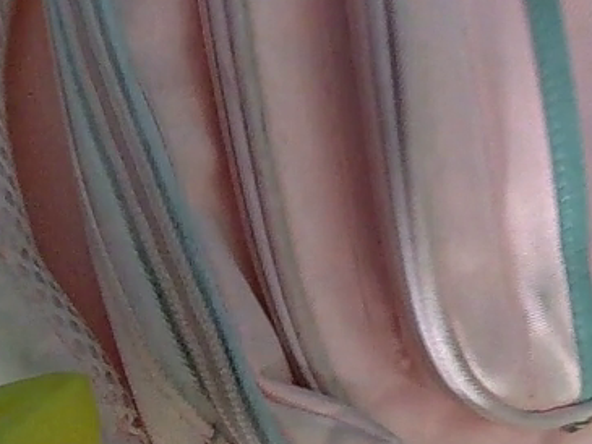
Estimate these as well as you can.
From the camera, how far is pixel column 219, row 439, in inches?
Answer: about 5 in
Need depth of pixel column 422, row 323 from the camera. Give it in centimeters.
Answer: about 16 cm
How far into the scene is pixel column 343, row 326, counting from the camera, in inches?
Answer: about 6 in
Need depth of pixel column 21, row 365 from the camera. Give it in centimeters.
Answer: about 12 cm
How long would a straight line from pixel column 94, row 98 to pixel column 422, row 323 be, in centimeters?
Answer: about 9 cm
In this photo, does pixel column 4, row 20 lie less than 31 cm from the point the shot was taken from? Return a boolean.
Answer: true
